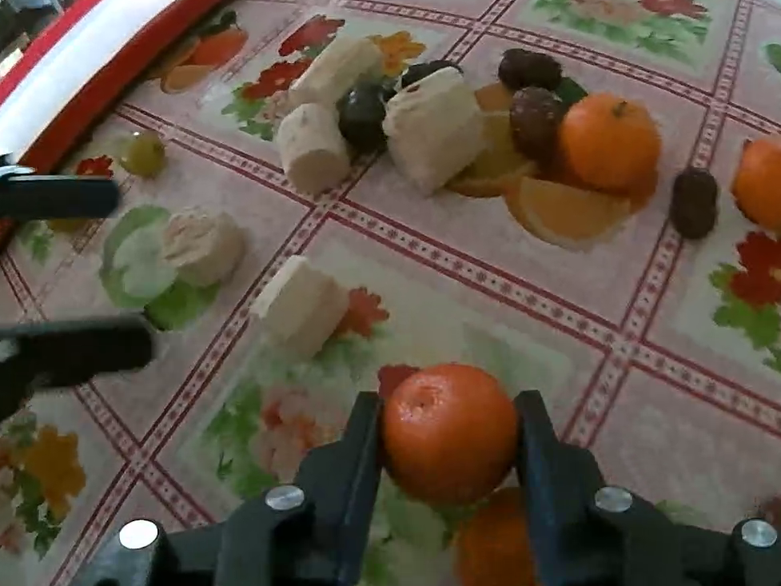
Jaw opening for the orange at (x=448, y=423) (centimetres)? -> around 2.9 centimetres
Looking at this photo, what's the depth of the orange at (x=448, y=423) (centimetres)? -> around 9.9 centimetres
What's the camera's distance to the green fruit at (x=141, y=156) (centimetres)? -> around 20.0 centimetres
